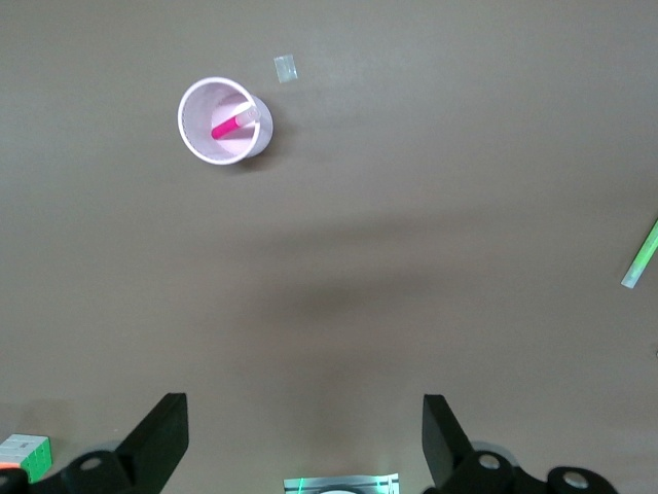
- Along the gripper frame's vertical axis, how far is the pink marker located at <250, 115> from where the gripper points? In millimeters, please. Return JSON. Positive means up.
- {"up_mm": 183}
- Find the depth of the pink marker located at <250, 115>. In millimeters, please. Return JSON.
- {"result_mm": 424}
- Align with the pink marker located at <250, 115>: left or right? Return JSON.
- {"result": "left"}
